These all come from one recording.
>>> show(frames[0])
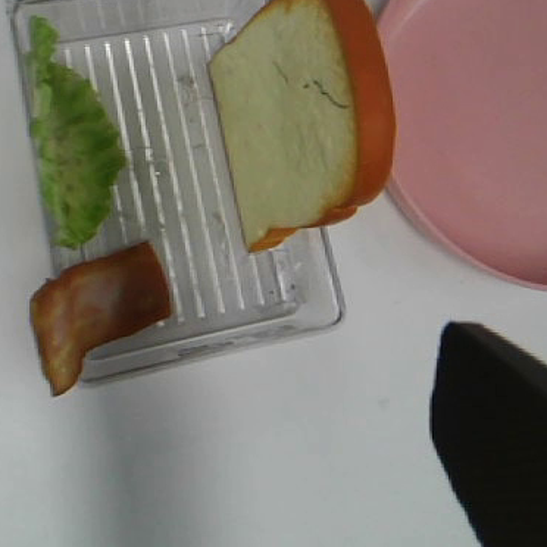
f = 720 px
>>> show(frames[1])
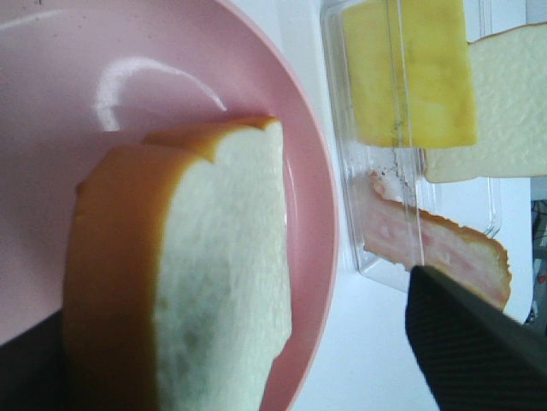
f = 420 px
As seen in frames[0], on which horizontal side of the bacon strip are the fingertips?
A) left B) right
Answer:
B
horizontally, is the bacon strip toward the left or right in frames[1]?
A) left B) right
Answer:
B
